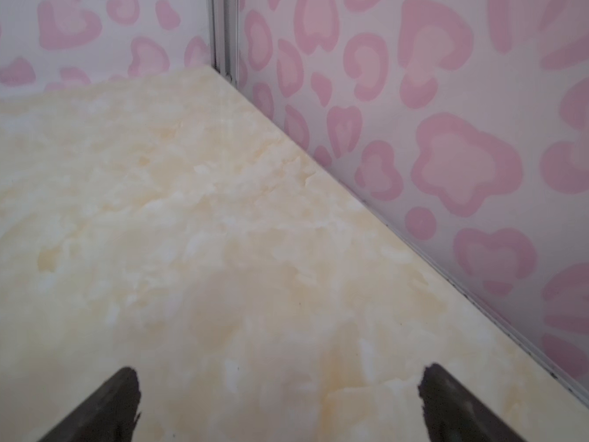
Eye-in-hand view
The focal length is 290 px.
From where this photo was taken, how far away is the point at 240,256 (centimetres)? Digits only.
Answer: 22.1
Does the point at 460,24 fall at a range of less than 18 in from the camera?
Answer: Yes
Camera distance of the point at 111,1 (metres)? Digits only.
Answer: 0.342
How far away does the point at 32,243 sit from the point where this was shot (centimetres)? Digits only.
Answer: 19.7
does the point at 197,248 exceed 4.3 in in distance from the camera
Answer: Yes
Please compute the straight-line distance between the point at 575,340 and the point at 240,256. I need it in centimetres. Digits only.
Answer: 26.6
